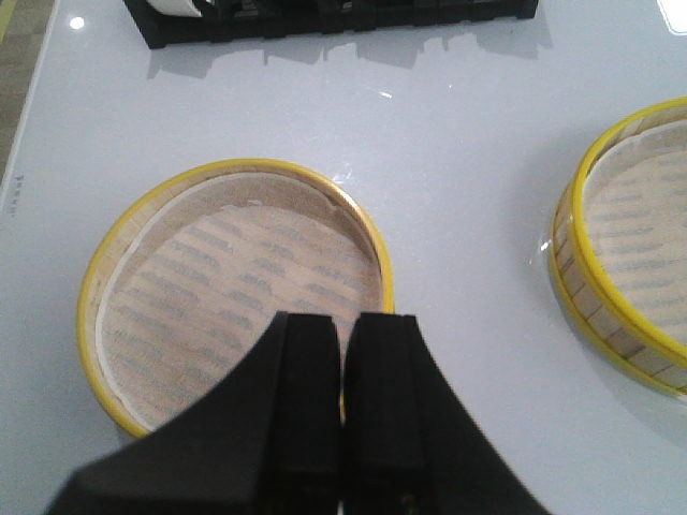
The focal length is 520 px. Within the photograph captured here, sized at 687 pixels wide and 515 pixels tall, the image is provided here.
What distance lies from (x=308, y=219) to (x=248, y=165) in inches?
2.52

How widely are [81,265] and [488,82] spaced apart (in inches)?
16.02

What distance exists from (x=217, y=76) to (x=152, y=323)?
0.27m

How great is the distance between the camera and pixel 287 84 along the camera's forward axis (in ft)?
1.73

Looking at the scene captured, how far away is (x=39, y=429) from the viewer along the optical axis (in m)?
0.40

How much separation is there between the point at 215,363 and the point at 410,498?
1.092 feet

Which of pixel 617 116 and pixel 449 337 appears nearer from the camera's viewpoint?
pixel 449 337

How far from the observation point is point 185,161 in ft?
1.63

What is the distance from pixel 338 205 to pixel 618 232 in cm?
20.8

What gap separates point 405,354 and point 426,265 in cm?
33.5

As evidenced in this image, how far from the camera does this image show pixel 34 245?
46.9 centimetres

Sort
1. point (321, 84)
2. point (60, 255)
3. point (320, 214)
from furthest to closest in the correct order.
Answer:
point (321, 84) → point (60, 255) → point (320, 214)

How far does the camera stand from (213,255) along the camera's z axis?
1.402 feet

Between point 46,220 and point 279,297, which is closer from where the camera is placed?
point 279,297

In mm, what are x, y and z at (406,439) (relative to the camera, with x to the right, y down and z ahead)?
(9, 30, 76)

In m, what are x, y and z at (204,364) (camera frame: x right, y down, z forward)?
(-0.102, 0.095, 0.383)

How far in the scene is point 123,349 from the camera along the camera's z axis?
389mm

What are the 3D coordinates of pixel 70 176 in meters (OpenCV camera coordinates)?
(-0.258, -0.054, 0.499)

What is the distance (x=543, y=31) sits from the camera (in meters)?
0.53

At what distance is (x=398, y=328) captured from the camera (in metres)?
0.11

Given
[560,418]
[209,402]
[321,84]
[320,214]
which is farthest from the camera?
[321,84]

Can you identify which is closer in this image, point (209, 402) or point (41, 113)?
point (209, 402)

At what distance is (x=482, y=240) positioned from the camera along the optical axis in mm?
432
